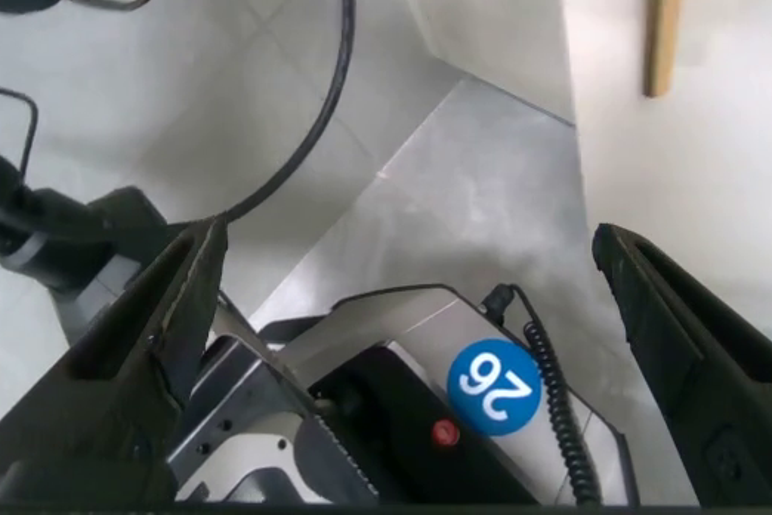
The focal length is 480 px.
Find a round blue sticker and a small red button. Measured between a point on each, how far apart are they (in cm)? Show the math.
Round blue sticker: pixel (493, 388), depth: about 49.7 cm
Small red button: pixel (444, 426), depth: about 50.2 cm
Difference in the image plane: about 6.5 cm
Depth difference = 50.2 - 49.7 = 0.5 cm
Straight-line distance = sqrt(difference in the image plane^2 + depth difference^2) = sqrt(6.5^2 + 0.5^2) = 6.5 cm
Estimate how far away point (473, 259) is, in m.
0.82
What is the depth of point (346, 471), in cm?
34.5
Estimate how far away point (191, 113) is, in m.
0.69
